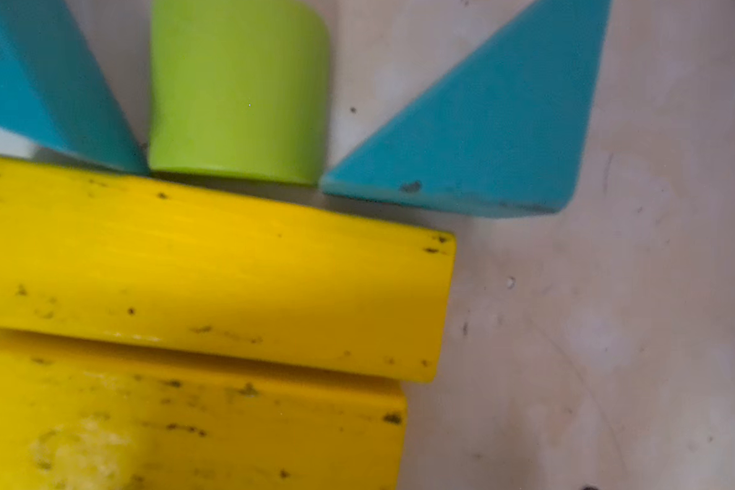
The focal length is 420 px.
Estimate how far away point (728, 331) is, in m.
0.105
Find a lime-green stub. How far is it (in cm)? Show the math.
Location: (239, 80)
Edge pixels: (151, 78), (329, 84)
Span in pixels = √((329 − 151)² + (84 − 78)²) = 178 px
True span ≈ 3.4 cm
Distance from the camera = focal length × true span ÷ span in pixels = 420 × 3.4 ÷ 178 = 8.0 cm
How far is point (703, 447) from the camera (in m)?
0.108
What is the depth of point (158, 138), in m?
0.078
